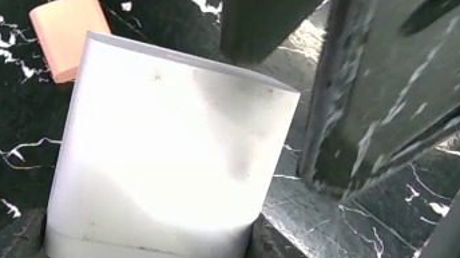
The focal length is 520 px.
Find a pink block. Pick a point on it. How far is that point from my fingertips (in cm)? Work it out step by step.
Where the fingertips would meet: pixel (150, 233), depth ≈ 14.9 cm
Pink block: pixel (62, 20), depth ≈ 30.7 cm
Ahead = object depth - fingertip depth = 30.7 - 14.9 = 15.8 cm
Right of the fingertips ≈ -5.4 cm
Down from the fingertips ≈ -10.4 cm
Distance = √(ahead² + right² + down²) = √(15.8² + (-5.4)² + (-10.4)²) = 19.7 cm
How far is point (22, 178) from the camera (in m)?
0.33
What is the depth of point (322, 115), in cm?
9.1
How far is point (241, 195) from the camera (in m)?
0.13
